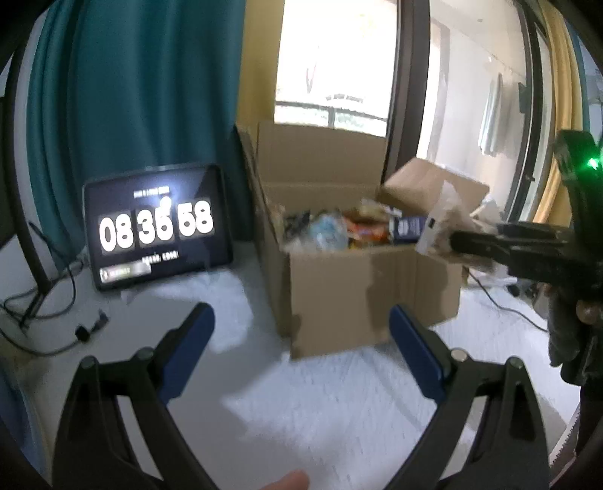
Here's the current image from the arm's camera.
What's the distance from my viewpoint to the spot at pixel (x=399, y=335) in centimetres? Answer in a sentence. Answer: The z-distance from the camera to the spot at pixel (x=399, y=335) is 9.9 centimetres.
What's the distance from my viewpoint to the spot at pixel (x=256, y=231) in centimetres? Answer in a sentence. Answer: The z-distance from the camera to the spot at pixel (x=256, y=231) is 38.9 centimetres.
What's the distance from my viewpoint to the spot at pixel (x=238, y=281) in centimetres? Answer in a sentence. Answer: The z-distance from the camera to the spot at pixel (x=238, y=281) is 36.0 centimetres.
What's the distance from my viewpoint to the spot at pixel (x=385, y=192) in centimetres? Answer in a sentence. Answer: The z-distance from the camera to the spot at pixel (x=385, y=192) is 46.1 centimetres.
What's the distance from my viewpoint to the spot at pixel (x=350, y=259) in centimetres? Answer in a sentence. Answer: The z-distance from the camera to the spot at pixel (x=350, y=259) is 22.5 centimetres.
What's the distance from my viewpoint to the spot at pixel (x=314, y=53) in centimetres? Answer in a sentence. Answer: The z-distance from the camera to the spot at pixel (x=314, y=53) is 139.2 centimetres.
